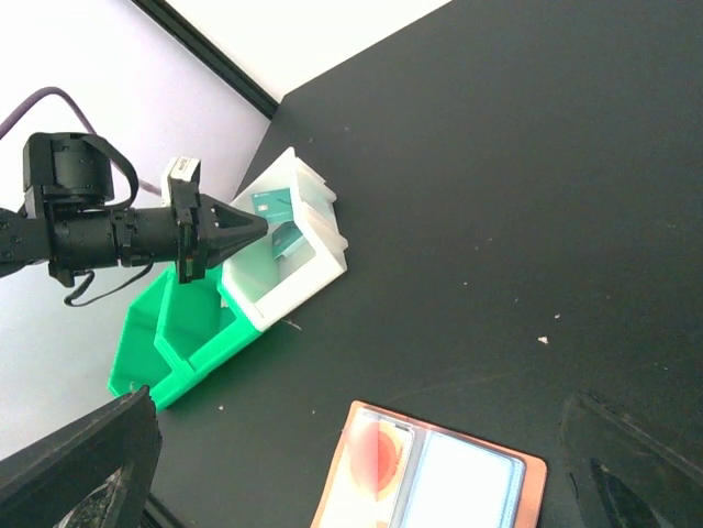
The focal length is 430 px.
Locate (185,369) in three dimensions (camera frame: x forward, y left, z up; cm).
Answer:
(49.7, 18.8, -12.0)

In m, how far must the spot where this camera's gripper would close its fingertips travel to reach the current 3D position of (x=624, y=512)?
0.053

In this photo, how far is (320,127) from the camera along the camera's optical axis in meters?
0.677

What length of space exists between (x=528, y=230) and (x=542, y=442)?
0.497 ft

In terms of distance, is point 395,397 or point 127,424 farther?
point 395,397

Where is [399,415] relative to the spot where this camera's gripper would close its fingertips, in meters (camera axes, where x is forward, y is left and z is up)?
(0.226, -0.036, -0.079)

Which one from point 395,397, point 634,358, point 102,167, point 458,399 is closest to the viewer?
point 634,358

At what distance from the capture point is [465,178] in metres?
0.397

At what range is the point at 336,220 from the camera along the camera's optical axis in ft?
1.678

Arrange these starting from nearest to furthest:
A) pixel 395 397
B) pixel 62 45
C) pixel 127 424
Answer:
pixel 127 424, pixel 395 397, pixel 62 45

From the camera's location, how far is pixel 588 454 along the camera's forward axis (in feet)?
0.275

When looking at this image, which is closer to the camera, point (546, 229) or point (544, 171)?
point (546, 229)

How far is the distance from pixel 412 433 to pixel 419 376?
0.045m

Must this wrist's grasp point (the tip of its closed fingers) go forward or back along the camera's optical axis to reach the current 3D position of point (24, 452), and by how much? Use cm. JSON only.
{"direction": "back", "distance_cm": 3.0}

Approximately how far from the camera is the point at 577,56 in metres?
0.375

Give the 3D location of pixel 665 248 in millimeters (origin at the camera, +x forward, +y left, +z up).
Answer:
(253, -189, 10)

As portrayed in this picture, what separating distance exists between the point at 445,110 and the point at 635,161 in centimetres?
22.3

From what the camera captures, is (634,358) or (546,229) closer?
(634,358)

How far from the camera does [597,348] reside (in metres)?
0.253

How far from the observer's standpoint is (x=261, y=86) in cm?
89.0

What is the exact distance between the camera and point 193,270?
45.5cm

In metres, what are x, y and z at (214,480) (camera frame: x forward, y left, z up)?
(0.437, 0.135, -0.220)

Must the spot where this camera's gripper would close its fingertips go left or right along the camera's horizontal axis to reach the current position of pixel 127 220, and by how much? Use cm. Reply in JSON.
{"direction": "left", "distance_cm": 21.0}

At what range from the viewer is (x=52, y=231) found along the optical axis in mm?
370

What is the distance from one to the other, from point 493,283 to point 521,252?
3.0cm

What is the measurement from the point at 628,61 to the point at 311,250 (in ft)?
1.138

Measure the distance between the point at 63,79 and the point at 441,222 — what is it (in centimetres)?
64.4
